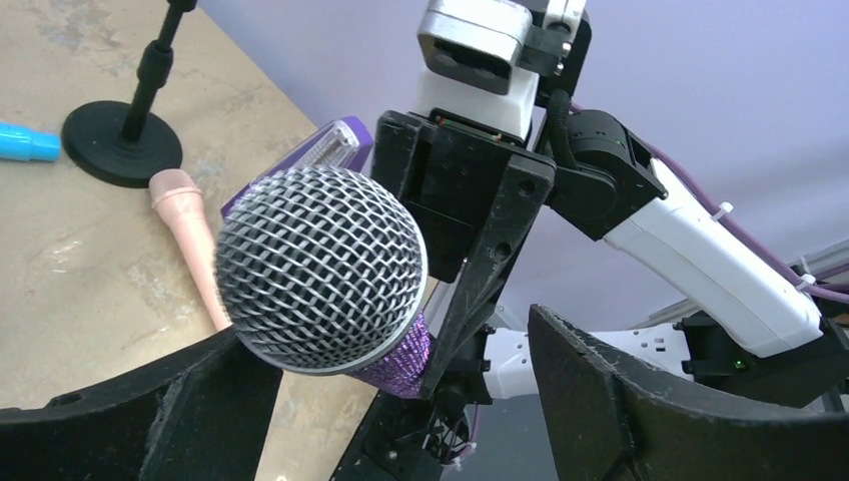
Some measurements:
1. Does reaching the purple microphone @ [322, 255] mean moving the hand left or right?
left
